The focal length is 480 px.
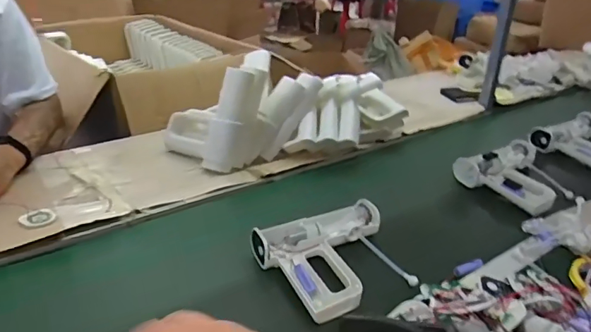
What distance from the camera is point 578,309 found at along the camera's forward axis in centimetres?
61.5

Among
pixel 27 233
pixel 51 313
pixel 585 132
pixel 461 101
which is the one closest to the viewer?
pixel 51 313

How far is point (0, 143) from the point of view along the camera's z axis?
90.7 centimetres

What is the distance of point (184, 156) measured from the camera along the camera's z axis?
1.039 metres

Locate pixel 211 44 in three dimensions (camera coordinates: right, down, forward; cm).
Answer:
(-28.1, -40.7, 161.1)

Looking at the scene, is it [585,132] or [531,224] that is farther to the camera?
[585,132]

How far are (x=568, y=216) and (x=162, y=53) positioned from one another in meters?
1.334

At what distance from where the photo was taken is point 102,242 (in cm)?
74.6

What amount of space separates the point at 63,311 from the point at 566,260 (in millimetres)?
756

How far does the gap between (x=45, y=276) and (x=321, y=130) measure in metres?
0.604

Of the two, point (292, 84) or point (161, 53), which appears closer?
point (292, 84)

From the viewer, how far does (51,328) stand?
25.60 inches

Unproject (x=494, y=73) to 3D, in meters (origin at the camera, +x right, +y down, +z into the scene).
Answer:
(0.593, -0.276, 1.433)

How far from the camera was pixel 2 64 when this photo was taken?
0.999m

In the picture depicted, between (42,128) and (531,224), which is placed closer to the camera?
(531,224)

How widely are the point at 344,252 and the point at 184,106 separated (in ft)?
2.055

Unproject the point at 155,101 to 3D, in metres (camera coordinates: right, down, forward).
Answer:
(-0.341, -0.158, 1.172)

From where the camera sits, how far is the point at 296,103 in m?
1.055

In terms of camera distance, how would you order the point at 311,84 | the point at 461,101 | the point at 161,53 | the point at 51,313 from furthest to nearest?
the point at 161,53 > the point at 461,101 > the point at 311,84 > the point at 51,313

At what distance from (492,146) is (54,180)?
0.957 metres

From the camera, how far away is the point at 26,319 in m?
0.631

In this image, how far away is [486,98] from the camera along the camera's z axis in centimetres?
143.6

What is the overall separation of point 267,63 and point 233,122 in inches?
8.28
